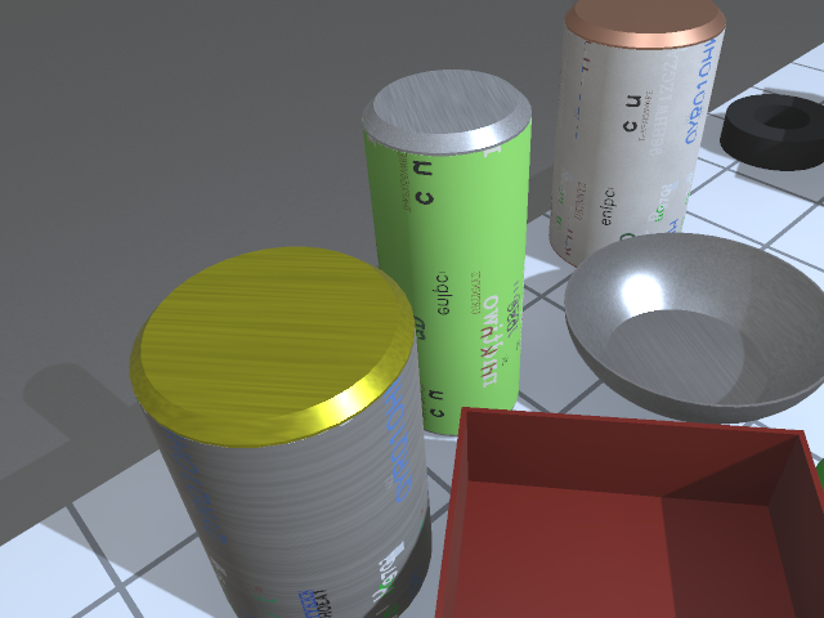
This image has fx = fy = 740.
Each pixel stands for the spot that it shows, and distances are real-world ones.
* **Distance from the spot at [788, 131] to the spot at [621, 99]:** 0.183 m
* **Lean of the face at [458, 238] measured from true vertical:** 0°
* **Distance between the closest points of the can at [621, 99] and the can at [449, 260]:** 0.075 m
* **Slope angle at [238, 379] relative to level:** 0°
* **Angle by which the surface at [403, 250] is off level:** 90°
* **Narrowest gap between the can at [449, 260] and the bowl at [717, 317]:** 0.019 m
